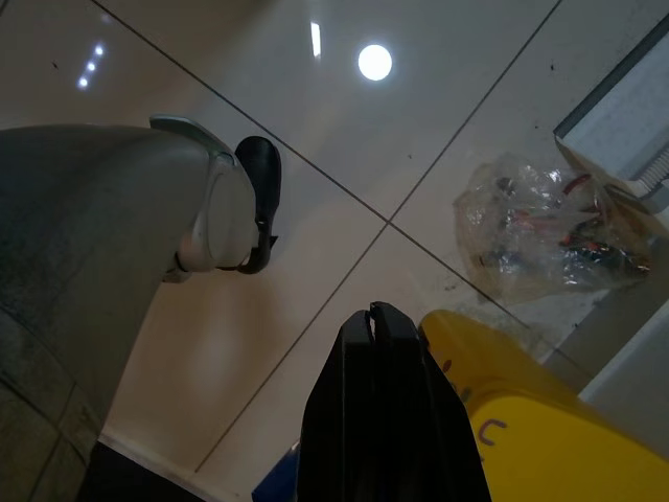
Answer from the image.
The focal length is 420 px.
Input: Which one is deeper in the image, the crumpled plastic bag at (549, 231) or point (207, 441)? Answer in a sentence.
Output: Depth comparison of point (207, 441) and the crumpled plastic bag at (549, 231): the farther is point (207, 441).
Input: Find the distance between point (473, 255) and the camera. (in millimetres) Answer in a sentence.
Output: Relative to the camera, point (473, 255) sits at a depth of 642mm.
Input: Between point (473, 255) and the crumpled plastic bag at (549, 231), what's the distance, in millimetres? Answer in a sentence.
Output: A string stretched from point (473, 255) to the crumpled plastic bag at (549, 231) would measure 110mm.
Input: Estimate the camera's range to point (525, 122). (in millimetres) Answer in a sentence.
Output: In this image, the depth of point (525, 122) is roughly 609mm.
